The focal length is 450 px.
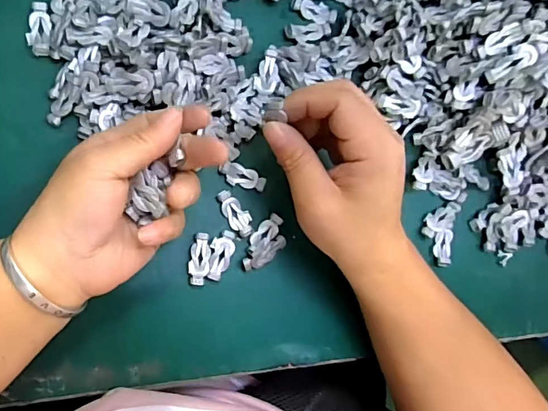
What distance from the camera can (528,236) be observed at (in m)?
0.39

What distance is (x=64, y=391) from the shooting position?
258 millimetres

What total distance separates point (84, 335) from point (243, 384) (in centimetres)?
17.7

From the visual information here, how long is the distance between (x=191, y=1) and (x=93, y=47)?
7.3 cm

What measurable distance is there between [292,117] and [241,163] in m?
0.06

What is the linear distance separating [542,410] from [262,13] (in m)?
0.33

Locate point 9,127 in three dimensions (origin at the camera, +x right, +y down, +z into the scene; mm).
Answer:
(-169, -50, 269)

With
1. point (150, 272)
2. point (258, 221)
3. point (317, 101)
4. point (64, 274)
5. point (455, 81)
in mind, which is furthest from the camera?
point (455, 81)

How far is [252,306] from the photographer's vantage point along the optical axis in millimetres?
309

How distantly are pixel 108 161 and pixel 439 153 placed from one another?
0.25 m

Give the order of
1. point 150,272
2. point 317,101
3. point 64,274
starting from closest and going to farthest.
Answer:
1. point 64,274
2. point 317,101
3. point 150,272

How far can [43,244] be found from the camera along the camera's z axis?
21.1 centimetres

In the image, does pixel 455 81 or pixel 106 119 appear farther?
pixel 455 81

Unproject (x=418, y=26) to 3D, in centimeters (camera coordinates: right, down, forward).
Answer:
(9.2, -11.7, 33.5)

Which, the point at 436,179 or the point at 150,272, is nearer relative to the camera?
the point at 150,272

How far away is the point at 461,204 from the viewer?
36.7cm

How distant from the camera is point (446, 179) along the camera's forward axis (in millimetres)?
361

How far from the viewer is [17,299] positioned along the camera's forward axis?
0.20 metres

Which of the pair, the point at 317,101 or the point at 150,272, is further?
the point at 150,272

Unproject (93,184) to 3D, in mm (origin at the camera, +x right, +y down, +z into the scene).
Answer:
(-90, -10, 214)

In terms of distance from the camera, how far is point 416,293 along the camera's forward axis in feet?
0.95

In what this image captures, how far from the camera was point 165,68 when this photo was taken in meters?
0.29

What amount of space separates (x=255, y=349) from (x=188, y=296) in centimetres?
6.1
